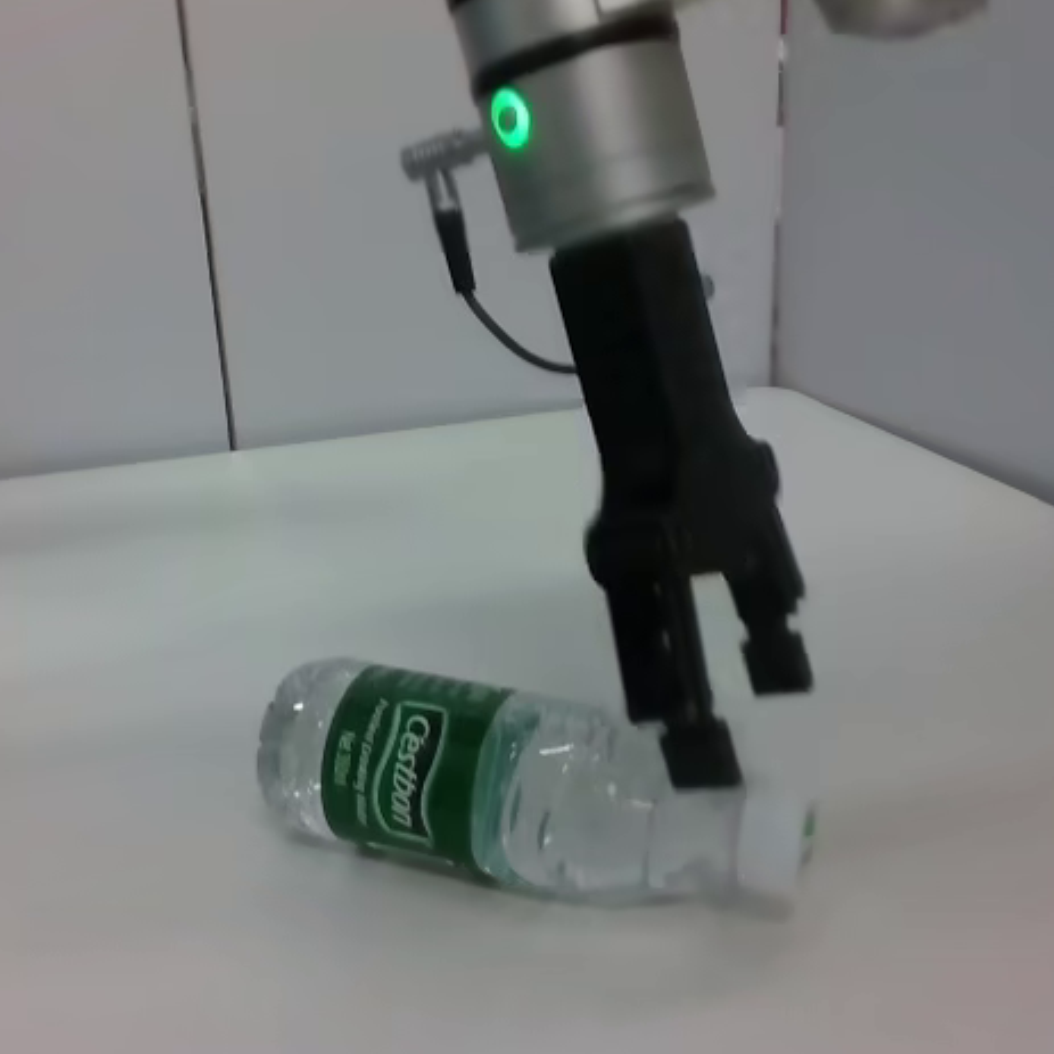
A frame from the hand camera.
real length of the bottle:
0.18 m.
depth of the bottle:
0.42 m.
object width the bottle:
0.06 m.
